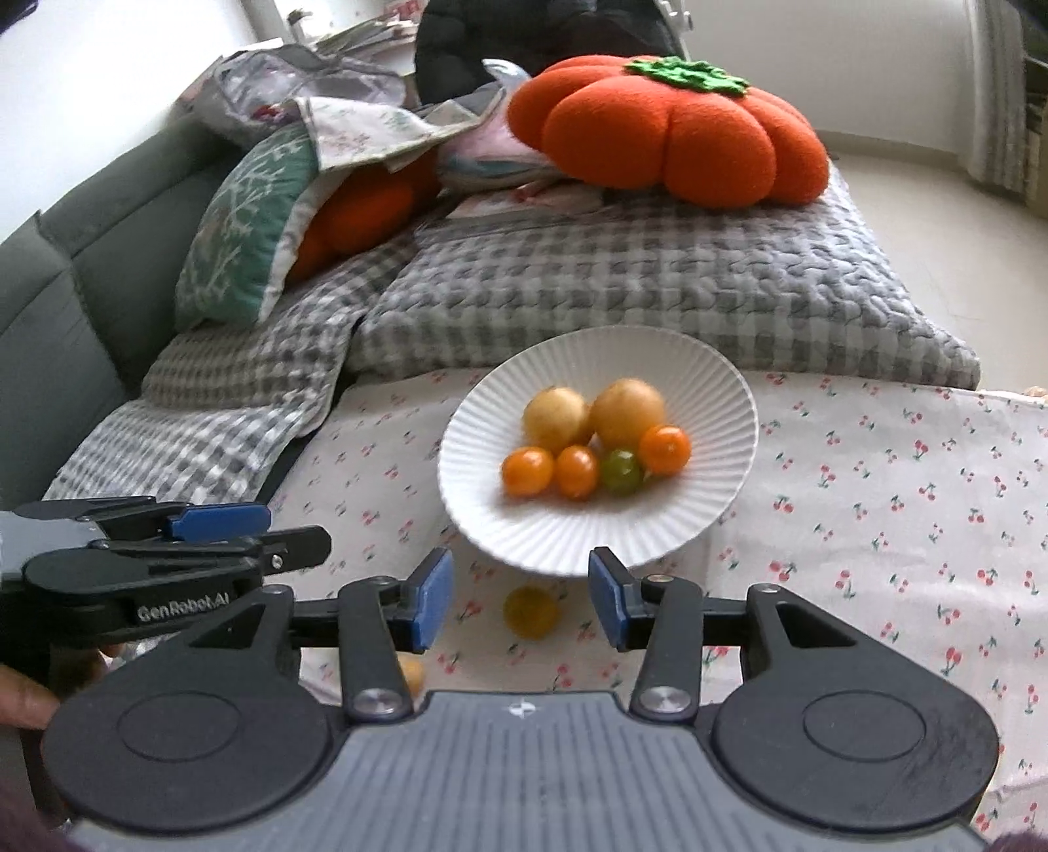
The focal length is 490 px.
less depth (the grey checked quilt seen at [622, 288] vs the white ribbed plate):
The white ribbed plate
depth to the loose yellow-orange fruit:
27 centimeters
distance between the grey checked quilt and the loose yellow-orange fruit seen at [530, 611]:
26 centimeters
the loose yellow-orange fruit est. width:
3 centimeters
